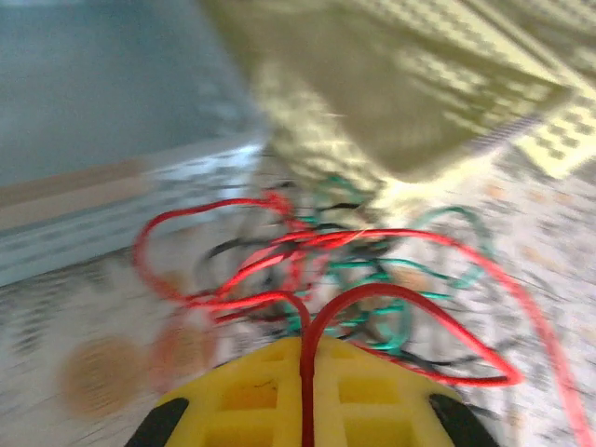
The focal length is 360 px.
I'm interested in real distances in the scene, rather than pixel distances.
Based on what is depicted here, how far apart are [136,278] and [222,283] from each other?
5.0 cm

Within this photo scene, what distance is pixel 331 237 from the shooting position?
246 mm

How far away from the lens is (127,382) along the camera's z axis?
18.4 cm

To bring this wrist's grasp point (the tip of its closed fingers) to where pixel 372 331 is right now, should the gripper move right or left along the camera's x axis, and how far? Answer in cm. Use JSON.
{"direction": "right", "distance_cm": 4.3}

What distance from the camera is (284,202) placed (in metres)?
0.264

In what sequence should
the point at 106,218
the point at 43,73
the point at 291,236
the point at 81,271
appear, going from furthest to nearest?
the point at 43,73, the point at 291,236, the point at 81,271, the point at 106,218

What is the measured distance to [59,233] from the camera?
0.173m

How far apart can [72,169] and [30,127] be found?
0.048 m

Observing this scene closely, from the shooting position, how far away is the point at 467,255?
0.903 ft

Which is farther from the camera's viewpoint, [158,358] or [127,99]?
[127,99]

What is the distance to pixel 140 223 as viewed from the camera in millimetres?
205

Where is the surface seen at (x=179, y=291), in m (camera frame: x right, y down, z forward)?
(-0.072, 0.040, 0.214)

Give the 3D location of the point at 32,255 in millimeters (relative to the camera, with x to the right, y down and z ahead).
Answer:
(-137, 16, 182)

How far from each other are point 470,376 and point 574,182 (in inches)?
9.68

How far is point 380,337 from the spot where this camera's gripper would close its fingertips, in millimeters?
144

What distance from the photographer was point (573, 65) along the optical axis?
291 millimetres

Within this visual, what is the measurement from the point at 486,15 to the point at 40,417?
416 mm

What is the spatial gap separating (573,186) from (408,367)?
26.6 cm

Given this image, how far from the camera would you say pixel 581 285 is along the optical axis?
0.284 m

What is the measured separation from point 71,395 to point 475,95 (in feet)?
1.229

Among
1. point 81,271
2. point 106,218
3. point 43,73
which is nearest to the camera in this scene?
point 106,218

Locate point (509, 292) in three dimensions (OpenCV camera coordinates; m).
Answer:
(0.154, 0.051, 0.265)

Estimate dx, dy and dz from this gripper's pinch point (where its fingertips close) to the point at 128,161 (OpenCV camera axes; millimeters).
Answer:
(-77, -62, 64)

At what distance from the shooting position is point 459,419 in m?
0.056

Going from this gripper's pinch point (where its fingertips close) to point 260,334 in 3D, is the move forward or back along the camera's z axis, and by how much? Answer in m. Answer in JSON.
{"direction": "forward", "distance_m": 0.117}

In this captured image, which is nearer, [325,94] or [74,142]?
[74,142]

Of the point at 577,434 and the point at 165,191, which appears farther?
the point at 577,434
